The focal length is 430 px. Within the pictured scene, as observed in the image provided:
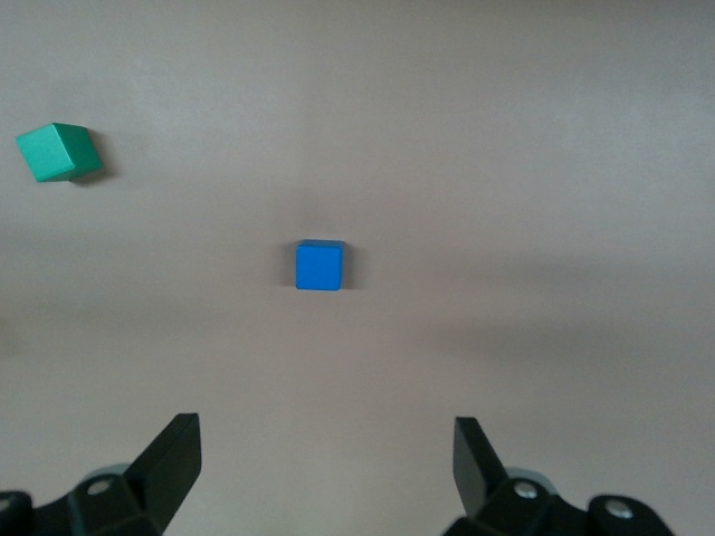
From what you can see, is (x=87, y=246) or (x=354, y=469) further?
(x=354, y=469)

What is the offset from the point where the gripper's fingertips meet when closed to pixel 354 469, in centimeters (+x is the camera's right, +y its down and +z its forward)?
(0.3, 21.5, 42.9)

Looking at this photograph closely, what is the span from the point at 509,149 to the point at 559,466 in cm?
42.6

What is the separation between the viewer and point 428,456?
0.584 metres

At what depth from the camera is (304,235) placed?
0.517m

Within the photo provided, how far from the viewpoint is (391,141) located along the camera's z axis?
489mm

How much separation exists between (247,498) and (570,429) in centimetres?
45.5

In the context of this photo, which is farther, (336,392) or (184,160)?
(336,392)

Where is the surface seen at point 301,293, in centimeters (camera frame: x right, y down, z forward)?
(-7.3, 2.9, 53.4)

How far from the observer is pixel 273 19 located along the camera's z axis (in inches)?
18.25

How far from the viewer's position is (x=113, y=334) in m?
0.555

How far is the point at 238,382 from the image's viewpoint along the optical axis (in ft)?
1.857

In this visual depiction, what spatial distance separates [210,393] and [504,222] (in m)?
0.433

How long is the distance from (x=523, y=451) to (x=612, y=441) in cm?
11.8

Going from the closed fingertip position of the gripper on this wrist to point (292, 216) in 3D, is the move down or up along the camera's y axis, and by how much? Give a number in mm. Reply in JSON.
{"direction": "up", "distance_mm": 124}

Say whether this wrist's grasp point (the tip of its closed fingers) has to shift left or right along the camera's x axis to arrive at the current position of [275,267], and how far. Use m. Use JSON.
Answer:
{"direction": "left", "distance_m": 0.093}

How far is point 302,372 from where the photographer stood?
0.560m

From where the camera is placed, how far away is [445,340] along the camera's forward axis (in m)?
0.543

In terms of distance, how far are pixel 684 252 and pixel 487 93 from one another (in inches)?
11.92

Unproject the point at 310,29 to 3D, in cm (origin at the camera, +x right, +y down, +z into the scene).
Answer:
(-5.5, -26.0, 46.5)

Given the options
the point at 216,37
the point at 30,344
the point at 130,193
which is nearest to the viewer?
the point at 216,37

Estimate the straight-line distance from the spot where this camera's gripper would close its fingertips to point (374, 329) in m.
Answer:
0.381

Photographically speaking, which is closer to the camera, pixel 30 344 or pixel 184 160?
pixel 184 160

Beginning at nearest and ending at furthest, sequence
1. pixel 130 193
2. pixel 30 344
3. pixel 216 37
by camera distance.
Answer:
pixel 216 37
pixel 130 193
pixel 30 344

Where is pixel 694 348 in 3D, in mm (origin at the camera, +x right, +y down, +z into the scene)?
(419, 99, 537)

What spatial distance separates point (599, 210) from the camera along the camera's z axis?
0.501m

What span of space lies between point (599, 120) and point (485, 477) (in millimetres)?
486
